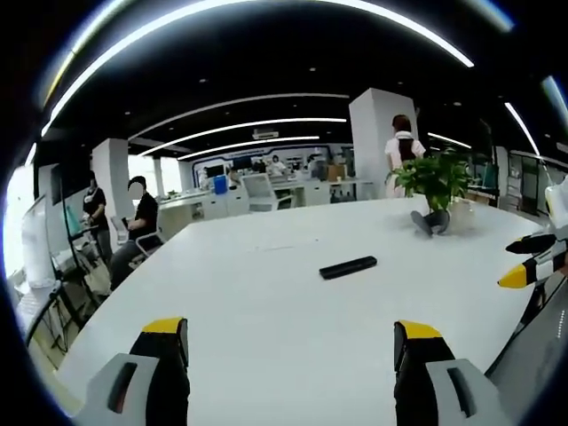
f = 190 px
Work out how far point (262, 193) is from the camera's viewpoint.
About 2.113m.

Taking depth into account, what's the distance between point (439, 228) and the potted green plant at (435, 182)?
About 0.175m.

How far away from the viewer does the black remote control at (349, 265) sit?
About 0.434m.

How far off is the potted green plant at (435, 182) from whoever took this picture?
About 0.545m.

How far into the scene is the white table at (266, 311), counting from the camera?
About 0.327m.

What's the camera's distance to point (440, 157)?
About 0.510m.

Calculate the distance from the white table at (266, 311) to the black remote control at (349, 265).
About 0.223m.

